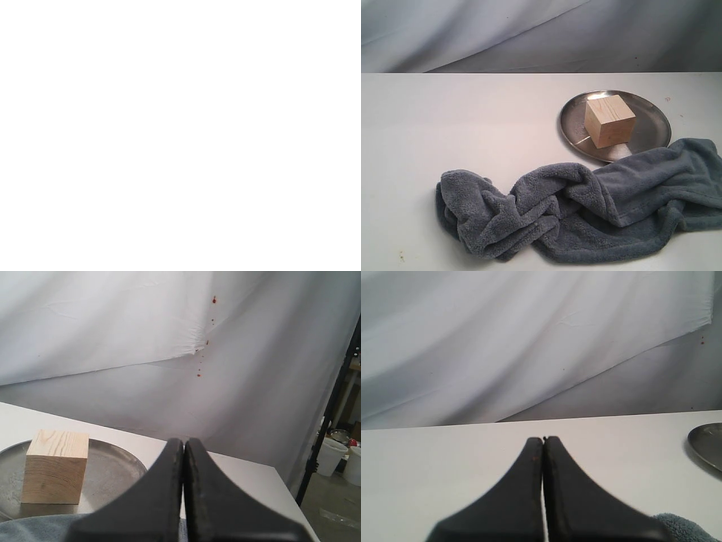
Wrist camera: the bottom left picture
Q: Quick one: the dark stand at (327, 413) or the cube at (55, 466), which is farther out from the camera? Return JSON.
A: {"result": "dark stand"}
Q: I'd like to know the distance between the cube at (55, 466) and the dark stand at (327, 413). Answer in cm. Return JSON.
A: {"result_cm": 88.8}
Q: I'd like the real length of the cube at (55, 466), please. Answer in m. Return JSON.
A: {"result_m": 0.111}
